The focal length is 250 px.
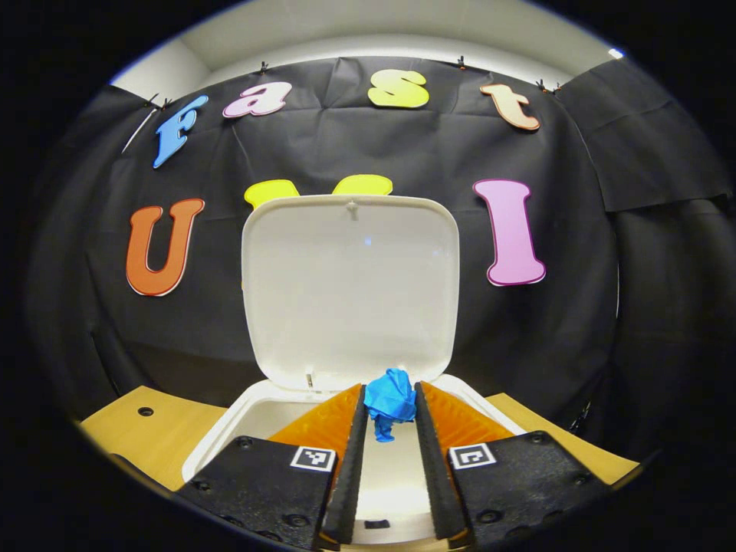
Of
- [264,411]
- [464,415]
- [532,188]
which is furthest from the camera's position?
[532,188]

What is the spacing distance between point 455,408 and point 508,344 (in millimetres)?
506

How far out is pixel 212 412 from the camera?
0.402m

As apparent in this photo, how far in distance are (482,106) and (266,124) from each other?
61.7cm

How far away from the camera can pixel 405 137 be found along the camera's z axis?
0.519m

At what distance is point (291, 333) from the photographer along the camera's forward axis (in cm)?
19.3

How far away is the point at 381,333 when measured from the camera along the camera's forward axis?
0.658ft

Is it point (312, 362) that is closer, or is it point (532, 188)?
point (312, 362)

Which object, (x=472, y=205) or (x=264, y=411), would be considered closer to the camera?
(x=264, y=411)

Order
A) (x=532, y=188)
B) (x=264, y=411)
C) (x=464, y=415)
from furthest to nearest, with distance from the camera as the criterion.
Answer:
(x=532, y=188)
(x=264, y=411)
(x=464, y=415)

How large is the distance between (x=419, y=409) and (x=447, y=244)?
0.145 metres

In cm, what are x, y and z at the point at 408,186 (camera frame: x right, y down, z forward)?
(8.6, -22.6, 50.8)

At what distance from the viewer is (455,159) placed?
530 mm

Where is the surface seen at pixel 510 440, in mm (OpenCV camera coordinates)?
(47, 65, 55)

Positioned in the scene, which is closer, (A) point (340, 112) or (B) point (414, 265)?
(B) point (414, 265)

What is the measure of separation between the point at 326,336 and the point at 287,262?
0.075m

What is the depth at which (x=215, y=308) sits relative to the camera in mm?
454

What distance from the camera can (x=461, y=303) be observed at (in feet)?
1.676

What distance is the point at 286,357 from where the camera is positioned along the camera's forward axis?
0.640ft

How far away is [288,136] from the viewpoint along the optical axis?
49.9 cm

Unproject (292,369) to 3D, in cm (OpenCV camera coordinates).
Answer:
(-6.9, 9.4, 19.7)

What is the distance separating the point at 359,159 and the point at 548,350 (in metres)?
0.719

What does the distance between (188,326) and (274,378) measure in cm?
40.7
